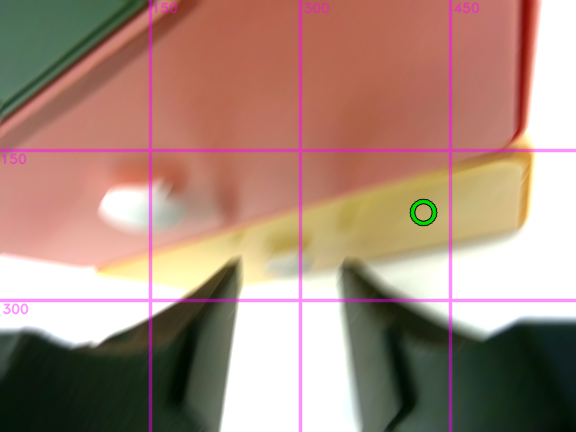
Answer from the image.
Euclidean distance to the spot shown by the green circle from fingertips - 6.0 cm
